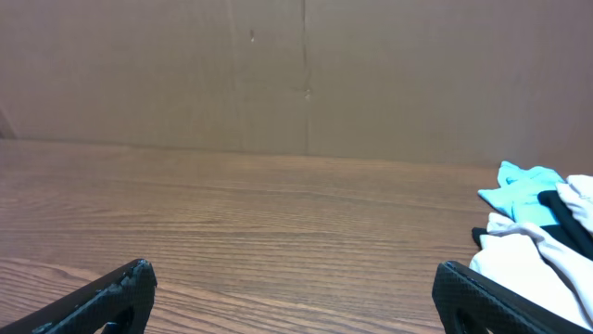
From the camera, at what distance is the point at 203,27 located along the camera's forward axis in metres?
0.575

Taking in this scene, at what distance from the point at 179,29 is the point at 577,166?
31.19 inches

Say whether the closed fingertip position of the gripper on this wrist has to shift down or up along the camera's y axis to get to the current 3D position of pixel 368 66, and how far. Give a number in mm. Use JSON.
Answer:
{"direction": "up", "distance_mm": 215}

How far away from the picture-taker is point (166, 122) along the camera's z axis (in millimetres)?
688

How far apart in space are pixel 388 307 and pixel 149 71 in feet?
2.071

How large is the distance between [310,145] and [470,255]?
1.188ft

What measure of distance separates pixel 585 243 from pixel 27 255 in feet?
2.217

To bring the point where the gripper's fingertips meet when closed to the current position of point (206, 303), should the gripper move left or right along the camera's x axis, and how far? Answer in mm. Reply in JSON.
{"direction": "left", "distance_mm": 91}

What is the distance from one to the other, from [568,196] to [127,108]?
32.84 inches

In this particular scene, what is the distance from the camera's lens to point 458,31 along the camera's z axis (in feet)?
1.614

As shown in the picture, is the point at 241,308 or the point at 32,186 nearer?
the point at 241,308

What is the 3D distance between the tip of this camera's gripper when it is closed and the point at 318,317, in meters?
0.227

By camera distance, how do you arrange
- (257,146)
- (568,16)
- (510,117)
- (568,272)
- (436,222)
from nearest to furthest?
(568,272) → (436,222) → (568,16) → (510,117) → (257,146)

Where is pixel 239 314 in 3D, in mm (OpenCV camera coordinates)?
(-54, 147, 296)

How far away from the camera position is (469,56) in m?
0.505

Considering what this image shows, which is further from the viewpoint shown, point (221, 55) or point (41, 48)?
point (41, 48)

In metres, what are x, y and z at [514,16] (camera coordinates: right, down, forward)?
(0.348, -0.235, 0.468)

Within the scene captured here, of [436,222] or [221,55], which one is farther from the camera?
[221,55]

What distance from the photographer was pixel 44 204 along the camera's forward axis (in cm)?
49.7

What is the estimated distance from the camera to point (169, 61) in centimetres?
62.1

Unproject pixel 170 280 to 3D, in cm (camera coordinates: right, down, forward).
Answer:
(-13.9, 13.0, 33.9)

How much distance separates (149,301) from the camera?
3.64 inches

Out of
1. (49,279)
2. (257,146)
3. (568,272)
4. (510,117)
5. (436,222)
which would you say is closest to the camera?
(568,272)

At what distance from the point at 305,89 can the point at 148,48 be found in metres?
0.338

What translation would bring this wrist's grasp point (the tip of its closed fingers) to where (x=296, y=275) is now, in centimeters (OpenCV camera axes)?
(0.3, 8.9, 24.7)

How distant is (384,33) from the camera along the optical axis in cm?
51.6

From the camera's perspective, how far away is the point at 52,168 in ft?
2.066
